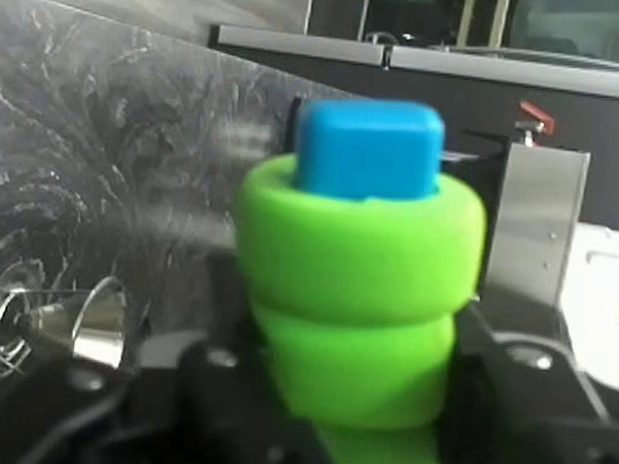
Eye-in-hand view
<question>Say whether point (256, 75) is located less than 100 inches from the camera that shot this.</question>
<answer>yes</answer>
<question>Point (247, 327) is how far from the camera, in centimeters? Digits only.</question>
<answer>13.9</answer>
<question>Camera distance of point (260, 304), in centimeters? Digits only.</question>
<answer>14.5</answer>
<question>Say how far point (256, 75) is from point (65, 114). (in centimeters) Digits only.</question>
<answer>60.1</answer>
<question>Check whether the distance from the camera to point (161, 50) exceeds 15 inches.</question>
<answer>yes</answer>
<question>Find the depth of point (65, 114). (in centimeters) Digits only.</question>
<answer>75.9</answer>
